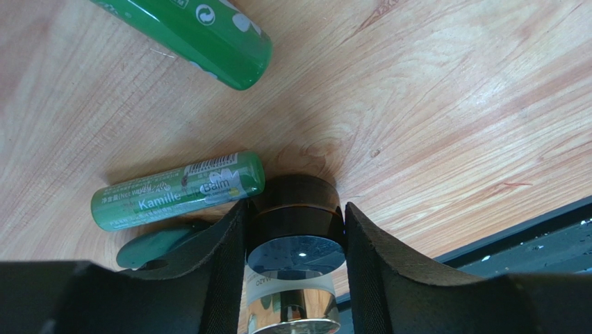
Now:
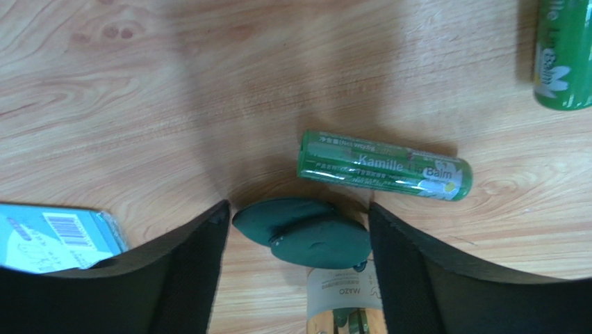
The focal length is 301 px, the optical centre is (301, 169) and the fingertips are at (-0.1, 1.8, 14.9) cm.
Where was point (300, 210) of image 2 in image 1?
[157, 242]
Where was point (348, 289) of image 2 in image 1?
[261, 279]
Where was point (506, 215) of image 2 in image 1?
[360, 163]
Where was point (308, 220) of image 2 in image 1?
[175, 244]
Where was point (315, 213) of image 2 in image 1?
[177, 237]
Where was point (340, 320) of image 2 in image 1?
[265, 303]
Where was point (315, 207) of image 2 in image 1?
[169, 233]
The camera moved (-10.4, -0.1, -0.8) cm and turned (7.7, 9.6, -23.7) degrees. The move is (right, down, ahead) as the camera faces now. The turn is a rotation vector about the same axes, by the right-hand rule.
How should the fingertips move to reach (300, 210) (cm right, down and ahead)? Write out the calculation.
Match in image 1: (157, 242)
Lens distortion: small
Without the rotation = (157, 242) rotated by (-7.7, -9.6, 23.7) degrees = (55, 210)
Disparity in x = 55 - 300 = -245 px
Pixels from centre = 55 - 301 = -246 px
Depth = (focal length × move right - pixels from centre × move ahead) / disparity = (301 × (-10.4) - (-246) × (-0.8)) / (-245) = (-3130.4 - 196.8) / (-245) = -3327.2 / (-245) = 13.6 cm
Right of the camera = (x - centre x) × depth / focal length = (300 - 301) × 13.6 / 301 = 0.0 cm
Down from the camera = (y - centre y) × depth / focal length = (210 - 169) × 13.6 / 301 = 1.9 cm
Offset = (right, down, depth) - fingertips = (0.0, 1.9, 13.6) - (-0.1, 1.8, 14.9) = (0.1, 0.1, -1.3) cm
Is that point where the fingertips would close? maybe
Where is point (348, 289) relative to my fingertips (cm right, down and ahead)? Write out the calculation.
Match in image 1: (261, 279)
Lens distortion: small
Without the rotation = (261, 279) rotated by (-7.7, -9.6, 23.7) degrees = (150, 294)
Disparity in x = 150 - 348 = -198 px
Pixels from centre = 150 - 301 = -151 px
Depth = (focal length × move right - pixels from centre × move ahead) / disparity = (301 × (-10.4) - (-151) × (-0.8)) / (-198) = (-3130.4 - 120.8) / (-198) = -3251.2 / (-198) = 16.4 cm
Right of the camera = (x - centre x) × depth / focal length = (348 - 301) × 16.4 / 301 = 2.6 cm
Down from the camera = (y - centre y) × depth / focal length = (289 - 169) × 16.4 / 301 = 6.5 cm
Offset = (right, down, depth) - fingertips = (2.6, 6.5, 16.4) - (-0.1, 1.8, 14.9) = (2.7, 4.7, 1.5) cm
Is that point where the fingertips would close? no
